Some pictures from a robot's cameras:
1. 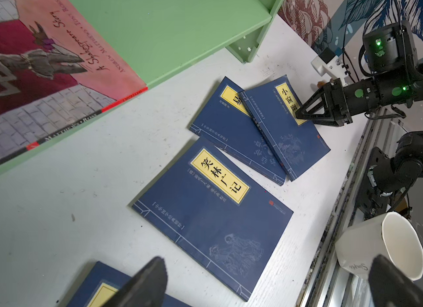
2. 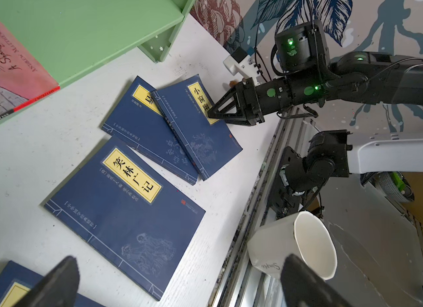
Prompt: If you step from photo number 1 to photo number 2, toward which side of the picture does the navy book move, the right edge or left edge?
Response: Left edge.

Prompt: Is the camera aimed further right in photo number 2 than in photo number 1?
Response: Yes.

